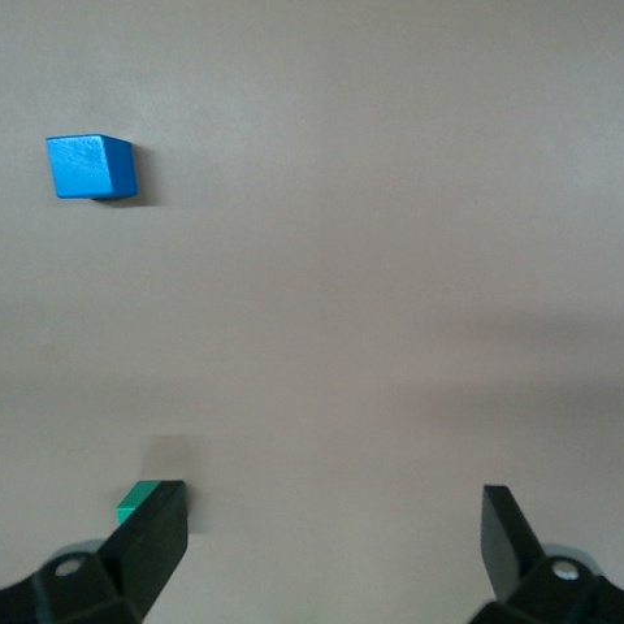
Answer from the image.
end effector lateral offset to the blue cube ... 221 millimetres to the left
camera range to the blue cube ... 418 millimetres
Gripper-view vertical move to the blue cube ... Up
